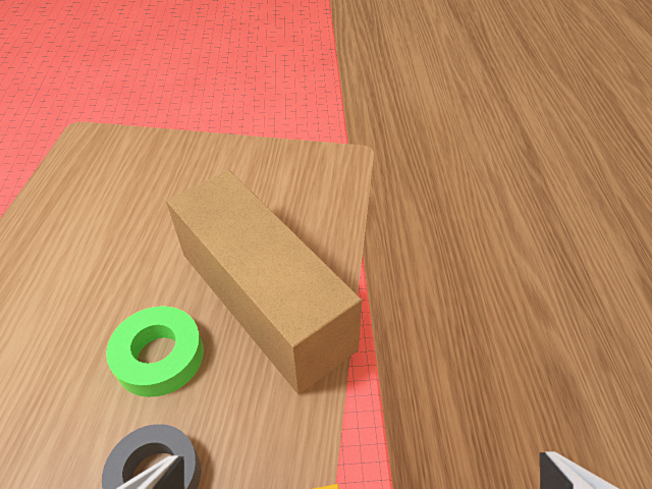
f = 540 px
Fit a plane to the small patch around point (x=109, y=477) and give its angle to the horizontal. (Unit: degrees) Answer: 0 deg
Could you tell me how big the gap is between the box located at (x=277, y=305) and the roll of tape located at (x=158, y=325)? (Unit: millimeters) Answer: 29 millimeters
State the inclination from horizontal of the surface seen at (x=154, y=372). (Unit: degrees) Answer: 0 deg
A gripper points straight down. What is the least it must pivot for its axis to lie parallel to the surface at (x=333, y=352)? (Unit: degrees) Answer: 0 deg
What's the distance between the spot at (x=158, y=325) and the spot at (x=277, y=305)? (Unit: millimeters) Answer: 108 millimeters
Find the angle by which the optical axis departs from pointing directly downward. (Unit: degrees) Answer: 40 deg
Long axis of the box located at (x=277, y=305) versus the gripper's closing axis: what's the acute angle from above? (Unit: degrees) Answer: 50 deg
